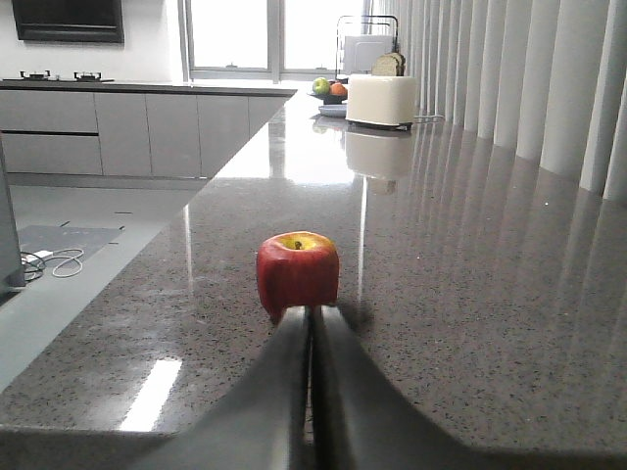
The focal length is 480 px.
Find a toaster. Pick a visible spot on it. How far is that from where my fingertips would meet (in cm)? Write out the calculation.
Where the fingertips would meet: at (313, 339), depth ~ 12.0 cm
Toaster: at (383, 99), depth ~ 151.2 cm
Ahead = object depth - fingertip depth = 151.2 - 12.0 = 139.2 cm
Right of the fingertips ~ 21.9 cm
Down from the fingertips ~ -40.2 cm
Straight-line distance = sqrt(ahead**2 + right**2 + down**2) = sqrt(139.2**2 + 21.9**2 + (-40.2)**2) = 146.5 cm
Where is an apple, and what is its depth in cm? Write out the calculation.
Position in the image: (297, 272)
Edges: (257, 286), (338, 259)
Size in the image = sqrt((338 - 257)**2 + (286 - 259)**2) = 85 px
True size ~ 7.0 cm
Depth = focal length * true size / size in the image = 480 * 7.0 / 85 = 39.5 cm
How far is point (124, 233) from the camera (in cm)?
316.8
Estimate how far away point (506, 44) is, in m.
1.23
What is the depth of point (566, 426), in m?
0.29
